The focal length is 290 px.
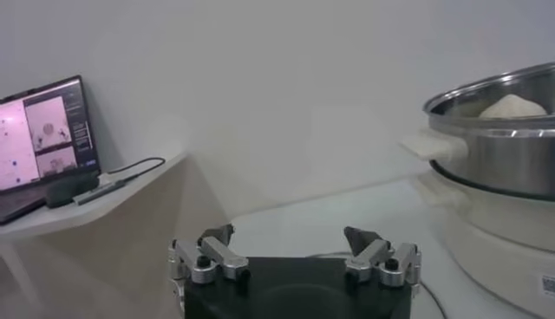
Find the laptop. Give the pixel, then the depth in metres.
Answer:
(43, 131), 0.747 metres

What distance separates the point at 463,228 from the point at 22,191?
0.94 metres

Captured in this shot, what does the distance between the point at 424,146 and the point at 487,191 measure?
7.4 cm

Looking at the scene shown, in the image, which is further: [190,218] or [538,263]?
[190,218]

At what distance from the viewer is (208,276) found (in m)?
0.15

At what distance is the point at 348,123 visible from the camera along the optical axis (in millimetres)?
674

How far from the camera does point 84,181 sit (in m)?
0.54

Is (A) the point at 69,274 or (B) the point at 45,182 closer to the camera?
(B) the point at 45,182

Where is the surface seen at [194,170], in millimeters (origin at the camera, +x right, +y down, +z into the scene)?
(-222, 16, 765)

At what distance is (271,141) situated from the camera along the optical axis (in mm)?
712

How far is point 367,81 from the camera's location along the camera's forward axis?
2.113 ft

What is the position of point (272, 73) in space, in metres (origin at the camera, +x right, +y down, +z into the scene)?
(-0.011, -0.213, 0.670)

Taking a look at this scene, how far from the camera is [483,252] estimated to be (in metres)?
0.32

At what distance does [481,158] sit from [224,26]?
59.1 cm

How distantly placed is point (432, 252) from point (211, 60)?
1.984ft

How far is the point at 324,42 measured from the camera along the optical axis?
0.64 metres

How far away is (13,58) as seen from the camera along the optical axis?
0.76 meters

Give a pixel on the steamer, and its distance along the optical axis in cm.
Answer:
(494, 139), 26.4 cm

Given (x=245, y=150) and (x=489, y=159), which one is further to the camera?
(x=245, y=150)
